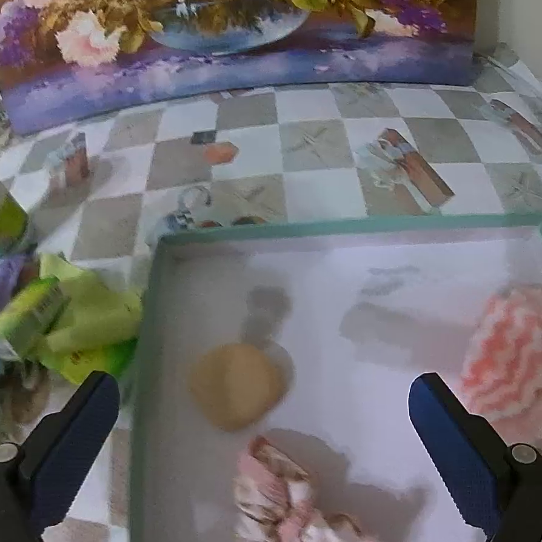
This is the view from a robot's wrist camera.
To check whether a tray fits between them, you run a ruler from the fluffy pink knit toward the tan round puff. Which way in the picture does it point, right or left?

left

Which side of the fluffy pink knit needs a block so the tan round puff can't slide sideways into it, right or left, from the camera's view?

left

